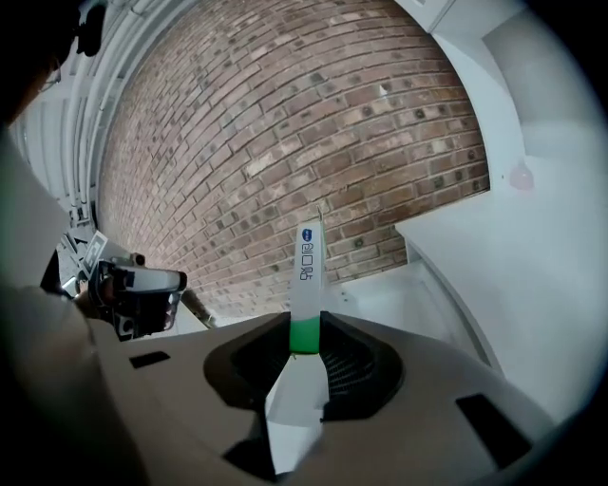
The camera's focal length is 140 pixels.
> Which has the larger depth value, the spot at column 183, row 152 or the box at pixel column 307, row 271?
the spot at column 183, row 152
> Which has the larger depth value, the spot at column 288, row 251 or the spot at column 388, row 277?
the spot at column 288, row 251
> i need the depth for the spot at column 287, row 164
In m, please.
~0.453 m
> I'd like to know the distance between the box at pixel column 307, row 271 and the spot at column 418, row 213. In m, please.
~0.532 m
> Report the depth value at the spot at column 408, row 188. In m, please.
~0.407 m
> What is the depth value of the spot at column 418, row 213, in m?
~0.431 m
> How far does the spot at column 278, row 111 lie from the point of view of this shot, in m?
~0.376 m
